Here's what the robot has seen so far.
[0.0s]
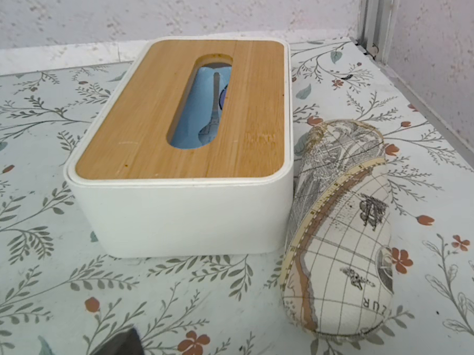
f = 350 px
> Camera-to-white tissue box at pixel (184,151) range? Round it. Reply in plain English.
Relative to the camera, the white tissue box at pixel (184,151) sits at a depth of 22 cm.
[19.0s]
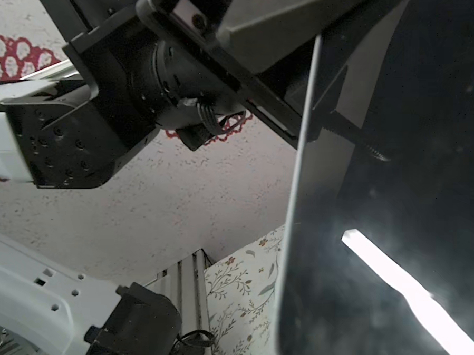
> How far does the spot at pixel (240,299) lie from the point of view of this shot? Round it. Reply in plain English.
The range from the camera to the spot at pixel (240,299) is 55 cm.
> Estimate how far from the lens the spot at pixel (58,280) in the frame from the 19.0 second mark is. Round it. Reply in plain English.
The image puts the spot at pixel (58,280) in the frame from the 19.0 second mark at a depth of 38 cm.
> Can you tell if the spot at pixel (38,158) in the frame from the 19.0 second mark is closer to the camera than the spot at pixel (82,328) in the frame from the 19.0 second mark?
yes
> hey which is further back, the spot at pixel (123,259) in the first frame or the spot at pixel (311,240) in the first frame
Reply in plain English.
From the camera's viewpoint, the farther of the spot at pixel (123,259) in the first frame and the spot at pixel (311,240) in the first frame is the spot at pixel (123,259) in the first frame.
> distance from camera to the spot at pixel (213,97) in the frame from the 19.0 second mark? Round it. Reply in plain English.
Seen from the camera, the spot at pixel (213,97) in the frame from the 19.0 second mark lies at a depth of 19 cm.
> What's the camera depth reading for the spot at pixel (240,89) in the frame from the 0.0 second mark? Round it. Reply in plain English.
The camera sees the spot at pixel (240,89) in the frame from the 0.0 second mark at a depth of 26 cm.
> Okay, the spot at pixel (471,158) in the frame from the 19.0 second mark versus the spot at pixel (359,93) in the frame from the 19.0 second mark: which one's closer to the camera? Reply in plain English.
When the spot at pixel (471,158) in the frame from the 19.0 second mark and the spot at pixel (359,93) in the frame from the 19.0 second mark are compared by distance to the camera, the closer is the spot at pixel (471,158) in the frame from the 19.0 second mark.
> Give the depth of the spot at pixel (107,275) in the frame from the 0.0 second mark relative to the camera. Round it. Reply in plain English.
Relative to the camera, the spot at pixel (107,275) in the frame from the 0.0 second mark sits at a depth of 24 cm.
